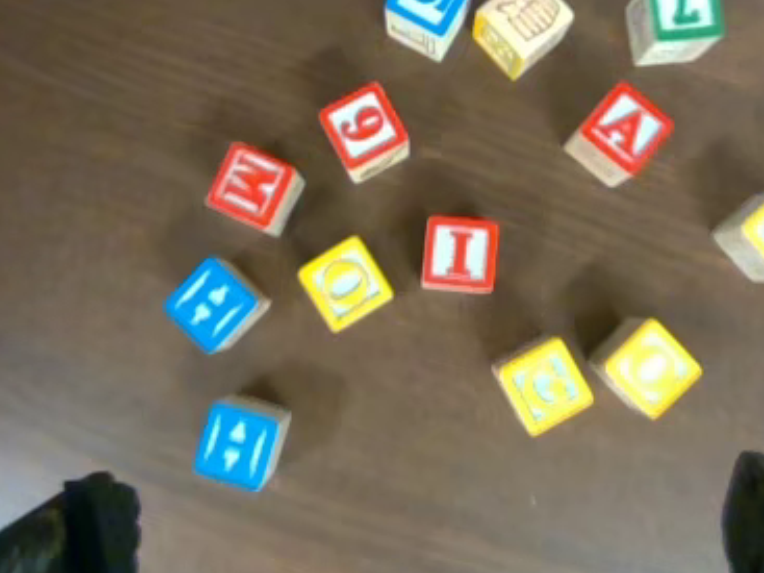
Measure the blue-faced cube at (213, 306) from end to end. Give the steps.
Actual size ≈ 3.3 cm
Endpoints: (187, 333), (243, 277)
Size in pixels = √((243 − 187)² + (333 − 277)²) = 79 px
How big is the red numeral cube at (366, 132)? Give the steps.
Actual size ≈ 3.5 cm
Endpoints: (346, 96), (385, 167)
Size in pixels = √((385 − 346)² + (167 − 96)²) = 81 px
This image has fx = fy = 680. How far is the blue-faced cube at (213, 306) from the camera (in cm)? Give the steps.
Distance = focal length × actual size / size in pixels = 680 × 3.3 / 79 = 28.4 cm
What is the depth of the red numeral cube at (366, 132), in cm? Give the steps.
Distance = focal length × actual size / size in pixels = 680 × 3.5 / 81 = 29.4 cm
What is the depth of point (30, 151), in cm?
32.4
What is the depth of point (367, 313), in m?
0.288
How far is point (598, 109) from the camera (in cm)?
28.9
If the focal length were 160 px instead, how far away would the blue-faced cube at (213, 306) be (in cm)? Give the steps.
Distance = focal length × actual size / size in pixels = 160 × 3.3 / 79 = 6.7 cm
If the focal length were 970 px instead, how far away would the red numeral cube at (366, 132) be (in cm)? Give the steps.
Distance = focal length × actual size / size in pixels = 970 × 3.5 / 81 = 41.9 cm
